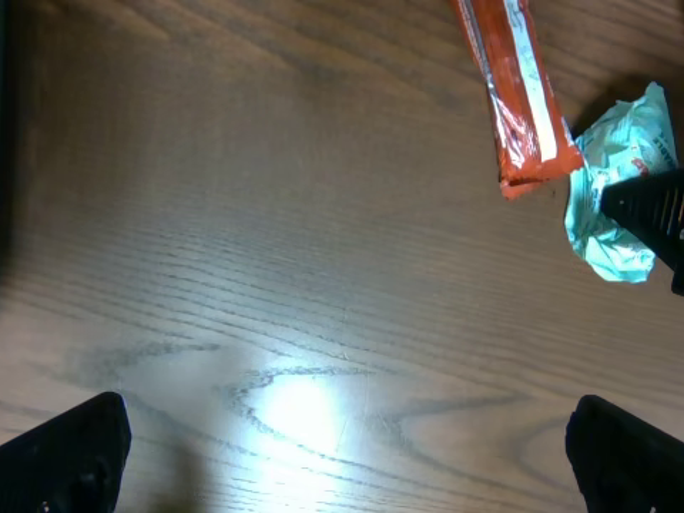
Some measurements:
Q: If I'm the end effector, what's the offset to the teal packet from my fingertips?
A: 6.4 inches right / 0.5 inches up / 7.8 inches forward
